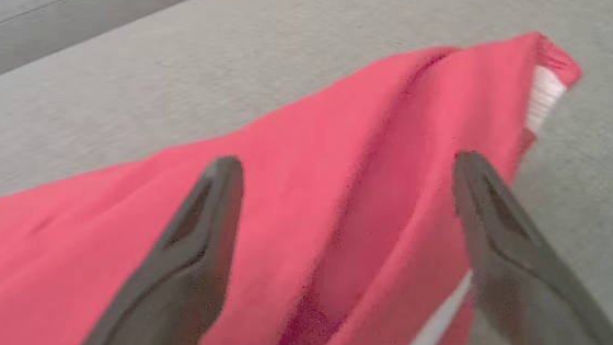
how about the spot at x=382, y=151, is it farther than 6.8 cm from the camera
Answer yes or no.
yes
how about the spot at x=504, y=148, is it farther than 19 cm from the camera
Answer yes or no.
no
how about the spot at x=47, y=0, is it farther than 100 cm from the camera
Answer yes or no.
no
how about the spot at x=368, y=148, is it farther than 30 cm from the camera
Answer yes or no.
no
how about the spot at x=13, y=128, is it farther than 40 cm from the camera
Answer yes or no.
no
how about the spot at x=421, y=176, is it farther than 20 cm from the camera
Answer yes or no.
no
